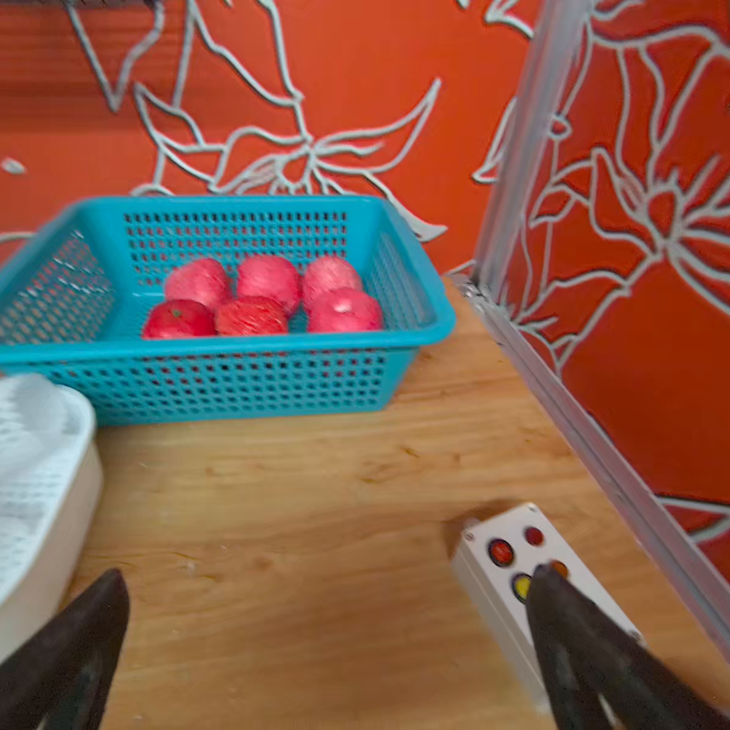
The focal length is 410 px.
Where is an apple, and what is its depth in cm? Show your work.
Position in the image: (181, 317)
Edge pixels: (147, 321), (212, 316)
Size in the image = √((212 - 147)² + (321 - 316)²) = 65 px
Real size ≈ 5.5 cm
Distance from the camera = focal length × real size / size in the image = 410 × 5.5 / 65 = 34.7 cm
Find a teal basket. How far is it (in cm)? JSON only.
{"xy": [55, 315], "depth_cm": 36.9}
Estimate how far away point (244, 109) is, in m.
0.461
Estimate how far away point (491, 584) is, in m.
0.234
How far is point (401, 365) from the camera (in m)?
0.323
